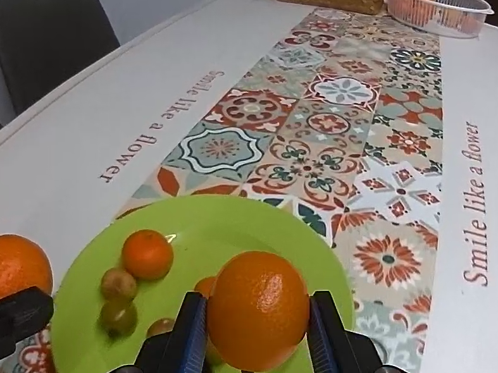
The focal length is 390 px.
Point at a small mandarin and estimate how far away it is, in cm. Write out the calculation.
Location: (148, 254)
Edge pixels: (147, 229), (147, 281)
Apparent size = 281 - 229 = 52 px
Actual size ≈ 4.0 cm
Depth = focal length * actual size / apparent size = 390 * 4.0 / 52 = 30.0 cm
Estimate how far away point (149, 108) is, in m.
0.509
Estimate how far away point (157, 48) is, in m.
0.673
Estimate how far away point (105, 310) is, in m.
0.254
